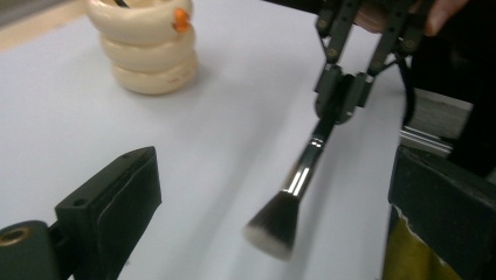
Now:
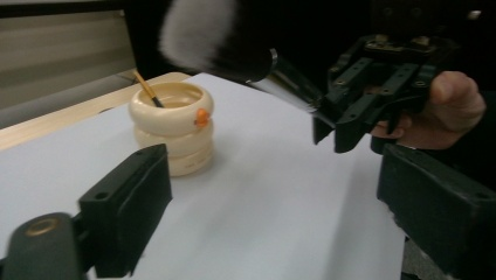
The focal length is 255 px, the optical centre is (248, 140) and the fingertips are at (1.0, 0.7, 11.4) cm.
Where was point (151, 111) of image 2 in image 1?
[117, 14]
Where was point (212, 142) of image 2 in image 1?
[195, 54]
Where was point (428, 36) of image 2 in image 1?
out of view
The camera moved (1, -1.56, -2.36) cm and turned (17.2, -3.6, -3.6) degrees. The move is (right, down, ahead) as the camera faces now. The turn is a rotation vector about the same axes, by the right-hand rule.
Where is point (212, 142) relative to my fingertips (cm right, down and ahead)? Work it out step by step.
Match in image 1: (195, 54)
Lens distortion: small, but there's too little parallax to triangulate reliably
Depth ≈ 35.7 cm
Right of the camera = (x - centre x) · depth / focal length = (212 - 248) · 35.7 / 255 = -5.0 cm
Down from the camera = (y - centre y) · depth / focal length = (142 - 140) · 35.7 / 255 = 0.3 cm
From the fingertips = (right, down, depth) - fingertips = (-5.0, 0.3, 35.7) - (1.0, 0.7, 11.4) = (-6.0, -0.4, 24.3) cm
Is that point where the fingertips would close? no
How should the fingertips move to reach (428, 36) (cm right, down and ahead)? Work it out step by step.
Match in image 1: out of view, so can't triangulate
Depth ≈ 18.5 cm
Right of the camera ≈ 13.3 cm
Down from the camera ≈ -7.6 cm
From the fingertips = (right, down, depth) - fingertips = (13.3, -7.6, 18.5) - (1.0, 0.7, 11.4) = (12.3, -8.3, 7.1) cm
Is that point where the fingertips would close? no
